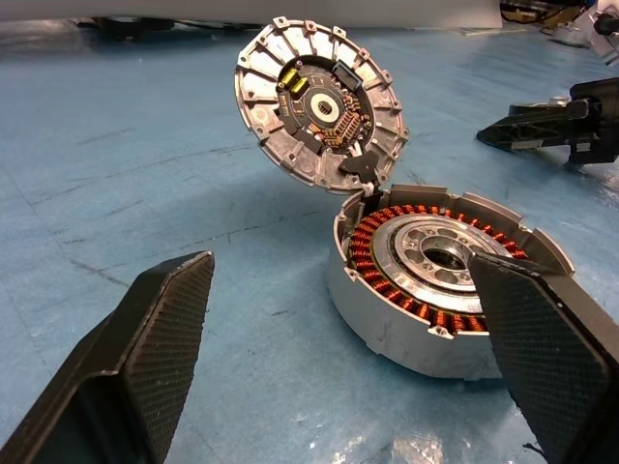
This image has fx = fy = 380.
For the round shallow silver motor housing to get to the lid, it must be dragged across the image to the left.
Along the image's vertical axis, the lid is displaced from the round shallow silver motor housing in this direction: up.
